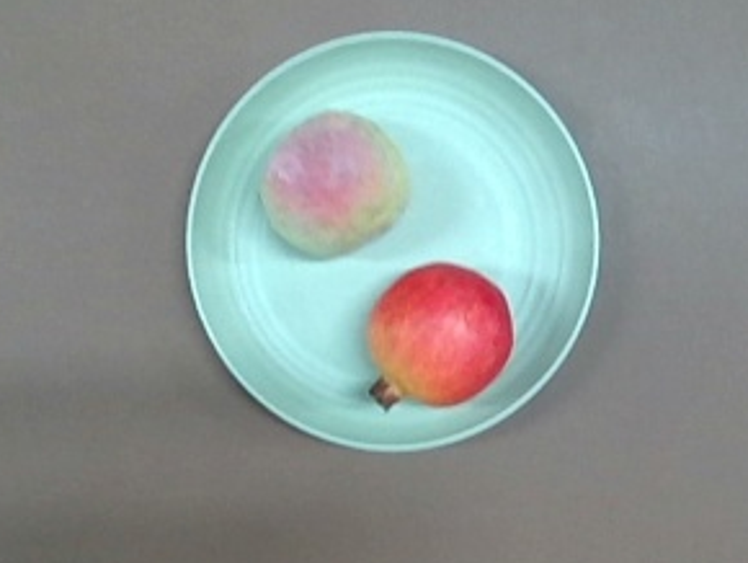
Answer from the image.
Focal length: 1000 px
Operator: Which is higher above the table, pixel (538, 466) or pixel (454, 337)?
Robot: pixel (454, 337)
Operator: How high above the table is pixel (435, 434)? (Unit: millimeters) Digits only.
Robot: 20
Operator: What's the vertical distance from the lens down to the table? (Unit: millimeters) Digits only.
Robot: 575
